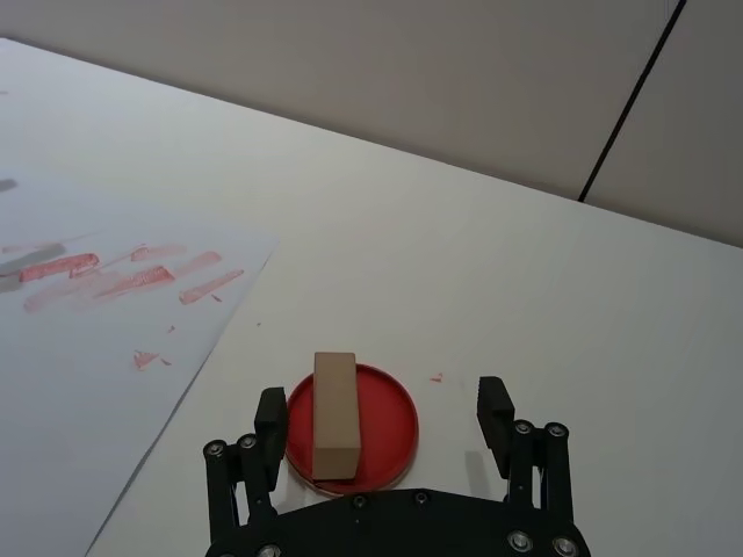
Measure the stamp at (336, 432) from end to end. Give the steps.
Physical size ≈ 5.6 cm
Edges: (336, 353), (336, 478)
Size in the image = 478 - 353 = 125 px
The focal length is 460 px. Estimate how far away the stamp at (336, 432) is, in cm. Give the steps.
Distance = focal length × physical size / size in the image = 460 × 5.6 / 125 = 20.6 cm
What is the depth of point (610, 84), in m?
0.35
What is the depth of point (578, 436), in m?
0.25
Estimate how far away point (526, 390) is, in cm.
26.2
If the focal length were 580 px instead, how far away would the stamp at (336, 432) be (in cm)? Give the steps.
Distance = focal length × physical size / size in the image = 580 × 5.6 / 125 = 26.0 cm
